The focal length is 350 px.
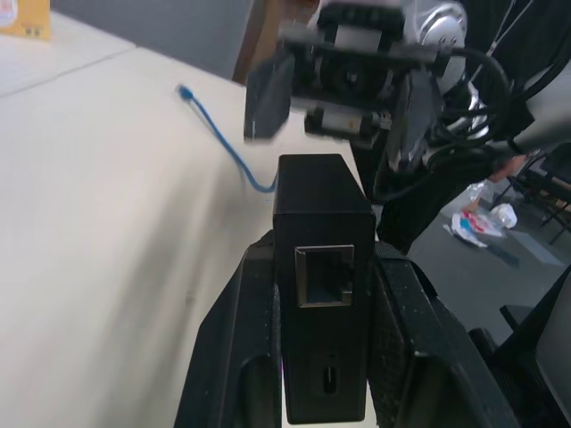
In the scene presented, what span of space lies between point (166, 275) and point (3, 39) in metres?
0.450

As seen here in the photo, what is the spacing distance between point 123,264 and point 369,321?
204 mm

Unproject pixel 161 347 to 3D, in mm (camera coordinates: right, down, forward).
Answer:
(-71, 75, 199)

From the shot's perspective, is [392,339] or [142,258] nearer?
[392,339]

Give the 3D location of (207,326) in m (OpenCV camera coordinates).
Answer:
(-0.015, 0.021, 0.066)

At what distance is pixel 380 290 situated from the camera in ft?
0.235

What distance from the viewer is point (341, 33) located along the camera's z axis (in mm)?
156

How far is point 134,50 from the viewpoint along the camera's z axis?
2.015 feet

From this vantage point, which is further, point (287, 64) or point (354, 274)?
point (287, 64)

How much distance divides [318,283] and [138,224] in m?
0.231

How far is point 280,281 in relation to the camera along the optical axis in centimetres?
7.4

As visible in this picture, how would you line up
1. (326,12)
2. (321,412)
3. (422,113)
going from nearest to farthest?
(321,412) < (422,113) < (326,12)

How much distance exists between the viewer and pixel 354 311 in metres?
0.075

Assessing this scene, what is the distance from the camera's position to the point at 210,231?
29.4 cm

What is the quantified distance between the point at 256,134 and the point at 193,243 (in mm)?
177

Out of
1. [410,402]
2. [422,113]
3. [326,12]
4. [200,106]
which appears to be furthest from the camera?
[200,106]

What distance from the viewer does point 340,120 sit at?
0.177 m

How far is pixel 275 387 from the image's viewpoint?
0.200 feet

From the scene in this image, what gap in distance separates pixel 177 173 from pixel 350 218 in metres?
0.301

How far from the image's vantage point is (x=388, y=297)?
6.8 cm

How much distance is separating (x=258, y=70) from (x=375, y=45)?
0.061 m

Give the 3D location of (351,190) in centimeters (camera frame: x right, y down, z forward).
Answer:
(1.6, -0.6, 8.5)

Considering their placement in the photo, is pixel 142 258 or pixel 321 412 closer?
pixel 321 412
